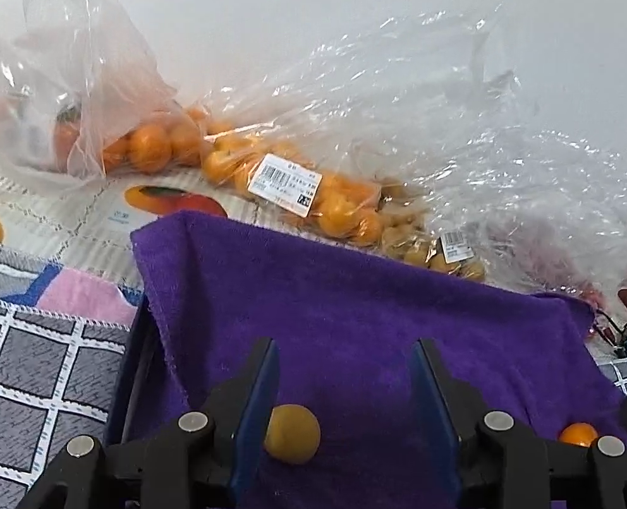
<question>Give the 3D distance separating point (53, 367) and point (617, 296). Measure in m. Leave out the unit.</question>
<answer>0.726</answer>
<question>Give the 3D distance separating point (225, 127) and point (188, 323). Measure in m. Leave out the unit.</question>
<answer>0.206</answer>
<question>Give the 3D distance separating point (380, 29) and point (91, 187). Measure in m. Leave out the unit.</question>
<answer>0.259</answer>
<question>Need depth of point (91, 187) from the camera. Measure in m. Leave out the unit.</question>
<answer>0.262</answer>
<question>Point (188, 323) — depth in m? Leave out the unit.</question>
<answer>0.181</answer>
